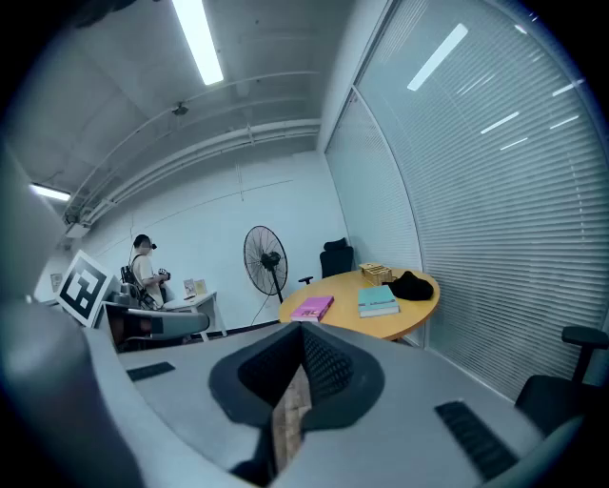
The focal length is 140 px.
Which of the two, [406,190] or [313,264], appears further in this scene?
[313,264]

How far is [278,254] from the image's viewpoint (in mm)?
1549

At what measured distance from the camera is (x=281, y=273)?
1.592m

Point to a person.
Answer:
(146, 274)

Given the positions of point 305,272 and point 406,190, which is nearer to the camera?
point 406,190

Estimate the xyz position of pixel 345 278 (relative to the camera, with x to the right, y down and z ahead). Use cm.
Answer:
(33.5, 25.7, 115.0)

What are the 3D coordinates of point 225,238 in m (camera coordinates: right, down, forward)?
(-1.163, -0.129, 1.934)

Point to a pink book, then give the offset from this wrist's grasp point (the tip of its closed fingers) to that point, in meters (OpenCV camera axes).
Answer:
(312, 309), offset (0.044, 0.258, 0.589)

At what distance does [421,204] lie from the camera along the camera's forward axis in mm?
740

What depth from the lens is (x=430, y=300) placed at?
0.481 m

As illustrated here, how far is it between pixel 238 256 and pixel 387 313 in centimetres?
194.2

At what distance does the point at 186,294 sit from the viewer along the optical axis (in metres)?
1.819

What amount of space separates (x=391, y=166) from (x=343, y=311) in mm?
1015

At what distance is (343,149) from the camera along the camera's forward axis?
141.3 centimetres

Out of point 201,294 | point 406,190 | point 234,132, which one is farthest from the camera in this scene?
point 201,294

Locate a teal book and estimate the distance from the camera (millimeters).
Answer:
[380, 301], 572 millimeters

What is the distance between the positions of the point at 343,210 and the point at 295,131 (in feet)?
4.348

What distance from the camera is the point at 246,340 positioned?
0.243ft

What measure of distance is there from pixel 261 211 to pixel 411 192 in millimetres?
1819

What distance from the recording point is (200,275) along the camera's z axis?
6.136 feet
